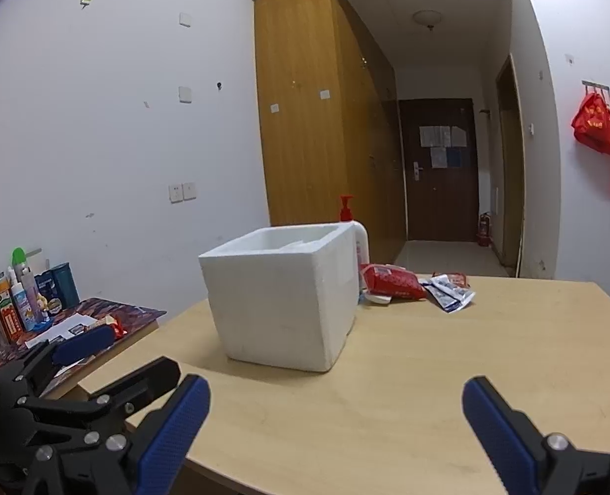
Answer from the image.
Is the surface at (395, 96) at a shallower depth than the surface at (475, 366)?

no

Is the surface at (553, 119) at a shallower depth than the surface at (520, 314)?

no

Is the surface at (431, 371) at a shallower depth than the surface at (323, 75)?

yes

In this picture, how far from the camera is the surface at (572, 387)?

22.3 cm

Let me check the distance from the surface at (431, 371) to the surface at (520, 314).

23.6 cm

What's the length of the vector from the surface at (572, 387) to the surface at (323, 75)?

195.1 cm

How far are the surface at (475, 366) and the surface at (395, 96) from each other?

411.5 cm

